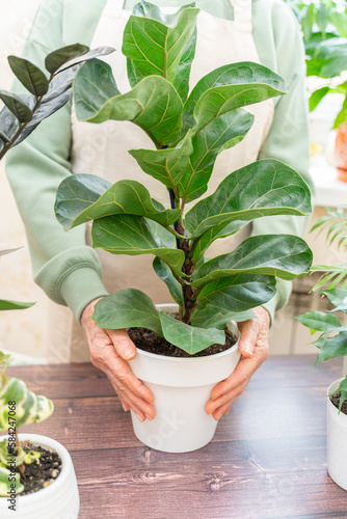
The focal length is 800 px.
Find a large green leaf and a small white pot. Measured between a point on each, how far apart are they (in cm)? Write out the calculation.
Large green leaf: at (251, 196), depth ≈ 106.7 cm
Small white pot: at (181, 395), depth ≈ 114.3 cm
Offset across the image ≈ 29.4 cm
Depth offset = 114.3 - 106.7 = 7.6 cm
Distance = √(offset across the image² + depth offset²) = √(29.4² + 7.6²) = 30.4 cm
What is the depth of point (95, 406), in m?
1.302
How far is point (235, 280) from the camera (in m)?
1.138
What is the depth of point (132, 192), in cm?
101.3
